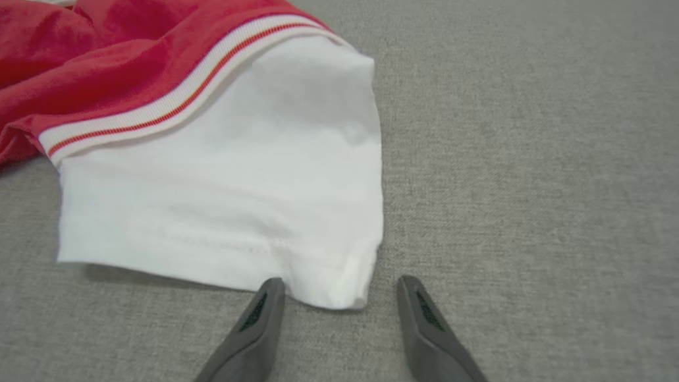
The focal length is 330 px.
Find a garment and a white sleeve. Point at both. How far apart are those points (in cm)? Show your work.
Garment: pixel (188, 99), depth ≈ 13.3 cm
White sleeve: pixel (232, 201), depth ≈ 11.7 cm
Difference across the image ≈ 5.0 cm
Depth difference = 13.3 - 11.7 = 1.6 cm
Total distance = √(difference across the image² + depth difference²) = √(5.0² + 1.6²) = 5.2 cm
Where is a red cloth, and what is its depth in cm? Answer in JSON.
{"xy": [30, 66], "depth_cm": 14.1}
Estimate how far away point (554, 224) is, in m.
0.106
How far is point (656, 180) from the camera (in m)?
0.114
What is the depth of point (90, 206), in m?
0.114
